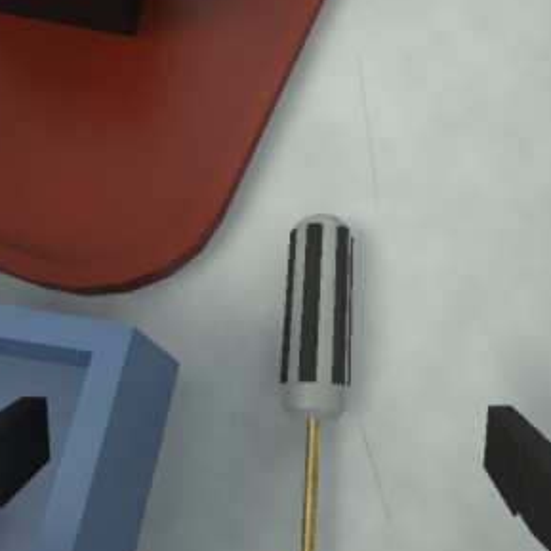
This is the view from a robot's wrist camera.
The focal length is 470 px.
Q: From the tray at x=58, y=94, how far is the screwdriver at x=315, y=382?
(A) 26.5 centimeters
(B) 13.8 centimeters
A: (B) 13.8 centimeters
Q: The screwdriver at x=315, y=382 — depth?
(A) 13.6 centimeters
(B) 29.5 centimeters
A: (A) 13.6 centimeters
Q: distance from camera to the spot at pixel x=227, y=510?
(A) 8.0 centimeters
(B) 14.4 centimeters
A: (B) 14.4 centimeters
